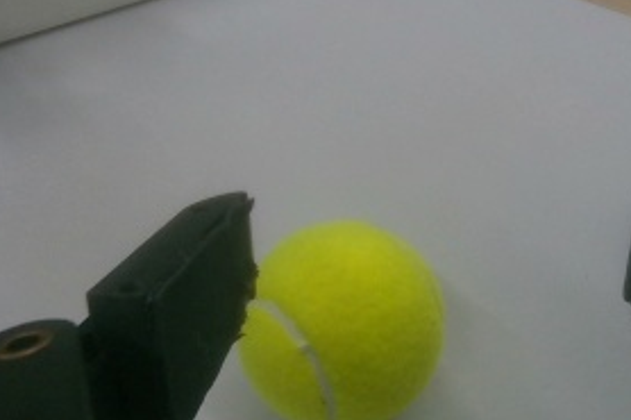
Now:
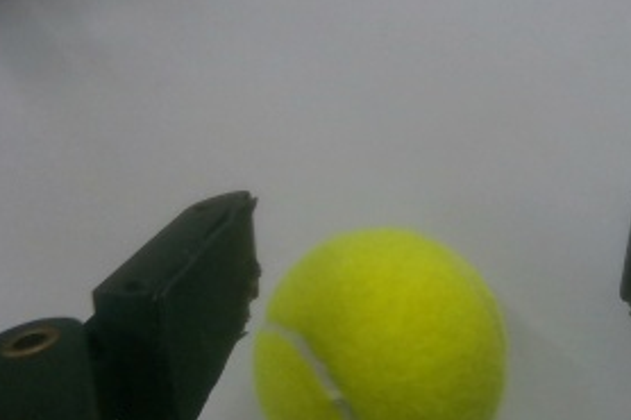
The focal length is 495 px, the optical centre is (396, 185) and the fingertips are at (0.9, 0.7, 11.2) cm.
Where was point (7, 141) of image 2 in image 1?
out of view
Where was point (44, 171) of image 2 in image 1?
[31, 201]
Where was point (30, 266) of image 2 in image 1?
[22, 279]
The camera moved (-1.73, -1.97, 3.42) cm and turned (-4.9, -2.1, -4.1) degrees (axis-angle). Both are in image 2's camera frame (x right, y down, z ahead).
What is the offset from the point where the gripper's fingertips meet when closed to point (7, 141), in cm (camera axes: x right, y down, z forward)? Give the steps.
Match in image 1: out of view, so can't triangulate
Depth by eye: about 23.3 cm
Right of the camera: about -18.5 cm
Down from the camera: about -2.1 cm
Offset = (right, down, depth) - fingertips = (-18.5, -2.1, 23.3) - (0.9, 0.7, 11.2) = (-19.4, -2.8, 12.1) cm
Between the fingers? no
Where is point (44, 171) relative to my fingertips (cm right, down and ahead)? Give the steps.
Match in image 1: (31, 201)
Lens distortion: small
Without the rotation = (31, 201) rotated by (4.9, 2.1, 4.1) degrees = (59, 134)
Shift in y = 134 - 171 = -37 px
Pixels from centre = 134 - 185 = -51 px
Depth = (focal length * move down - pixels from centre * move ahead) / shift = (495 * (-1.97) - (-51) * 3.42) / (-37) = (-975.15 - (-174.42)) / (-37) = -800.73 / (-37) = 21.6 cm
Right of the camera = (x - centre x) * depth / focal length = (44 - 396) * 21.6 / 495 = -15.4 cm
Down from the camera = (y - centre y) * depth / focal length = (171 - 185) * 21.6 / 495 = -0.6 cm
Offset = (right, down, depth) - fingertips = (-15.4, -0.6, 21.6) - (0.9, 0.7, 11.2) = (-16.3, -1.3, 10.4) cm
Between the fingers? no
